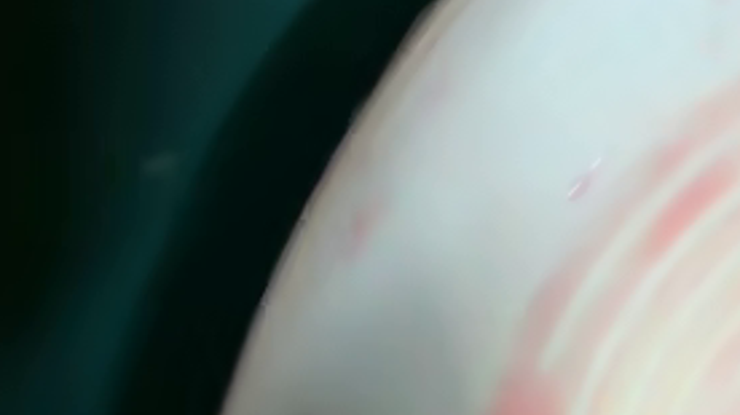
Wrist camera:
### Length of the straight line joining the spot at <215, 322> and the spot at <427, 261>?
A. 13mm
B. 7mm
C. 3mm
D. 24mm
D. 24mm

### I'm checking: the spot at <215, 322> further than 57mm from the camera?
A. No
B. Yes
B. Yes

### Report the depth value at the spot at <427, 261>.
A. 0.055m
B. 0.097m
B. 0.097m

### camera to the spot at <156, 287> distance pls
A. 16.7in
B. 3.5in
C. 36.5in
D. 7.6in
B. 3.5in

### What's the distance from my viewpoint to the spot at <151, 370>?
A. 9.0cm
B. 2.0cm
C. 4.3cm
A. 9.0cm

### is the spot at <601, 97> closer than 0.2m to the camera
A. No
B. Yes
B. Yes

